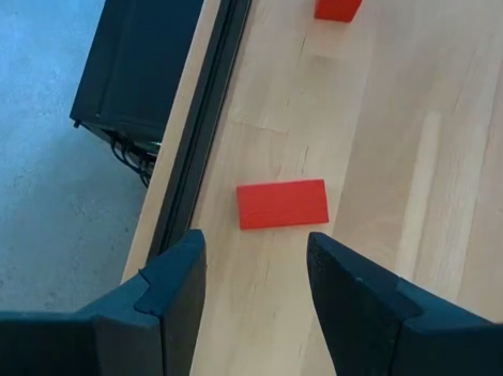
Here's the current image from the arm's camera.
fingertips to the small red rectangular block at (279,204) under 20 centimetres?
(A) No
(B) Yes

B

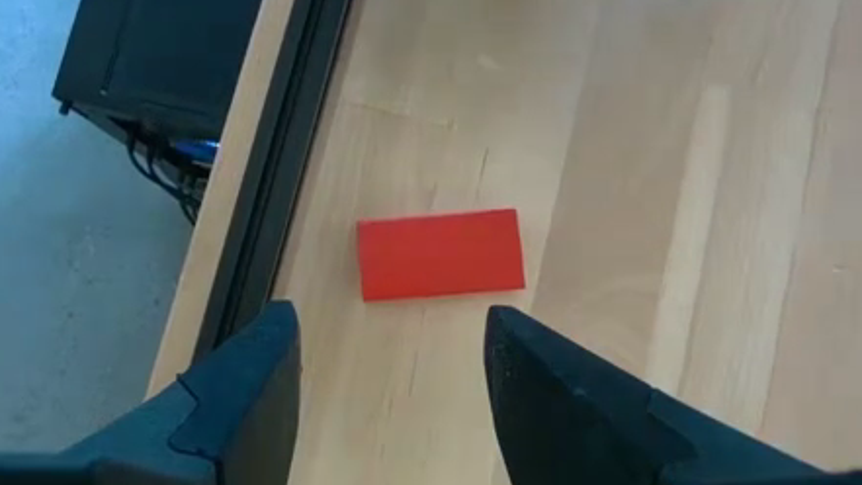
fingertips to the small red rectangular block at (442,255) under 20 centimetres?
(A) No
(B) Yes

B

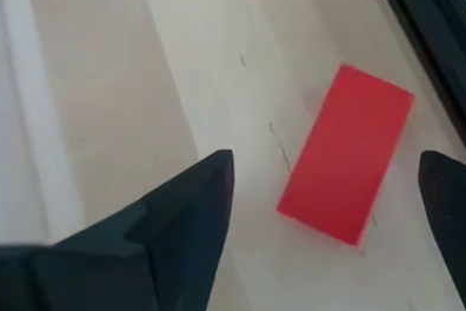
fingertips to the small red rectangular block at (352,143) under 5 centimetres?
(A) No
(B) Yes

B

